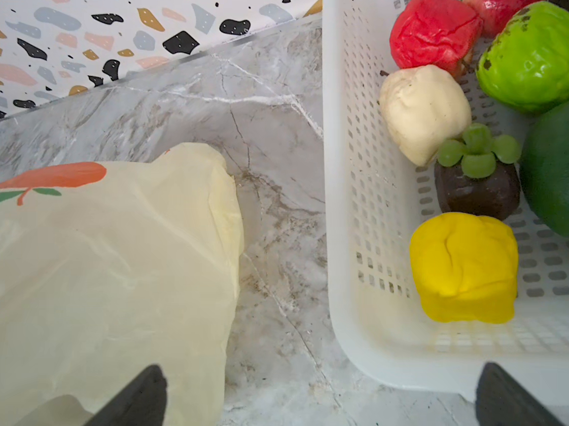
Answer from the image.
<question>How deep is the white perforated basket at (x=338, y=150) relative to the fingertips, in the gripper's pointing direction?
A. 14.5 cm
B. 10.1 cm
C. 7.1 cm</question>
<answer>A</answer>
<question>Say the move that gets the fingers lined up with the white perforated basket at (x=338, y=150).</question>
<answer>right: 1.2 cm, then up: 0.8 cm</answer>
